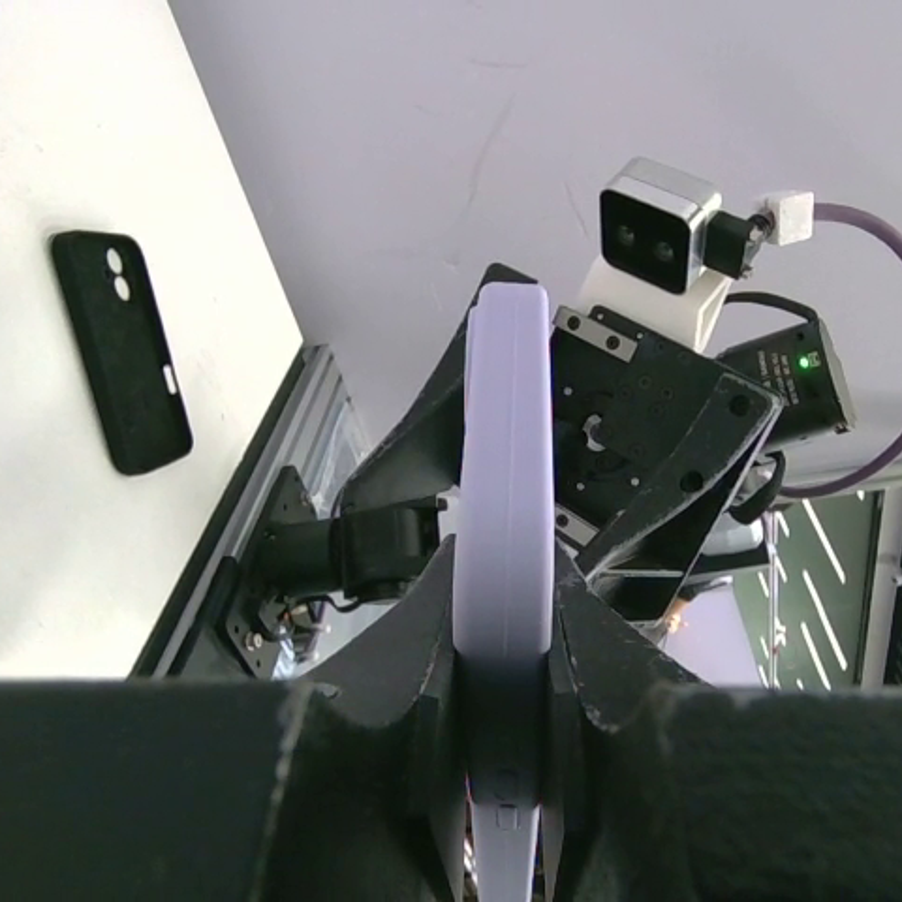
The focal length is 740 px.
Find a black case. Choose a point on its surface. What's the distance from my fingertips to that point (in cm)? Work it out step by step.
Where the fingertips would meet: pixel (505, 547), depth ≈ 14.9 cm
Black case: pixel (119, 333), depth ≈ 46.1 cm
Forward = object depth − fingertip depth = 46.1 − 14.9 = 31.2 cm
Right of the fingertips ≈ -24.7 cm
Down from the fingertips ≈ -9.8 cm
Straight-line distance = √(forward² + right² + down²) = √(31.2² + (-24.7)² + (-9.8)²) = 41.0 cm
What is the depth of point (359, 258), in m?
0.78
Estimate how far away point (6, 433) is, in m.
0.37
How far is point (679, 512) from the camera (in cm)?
26.3
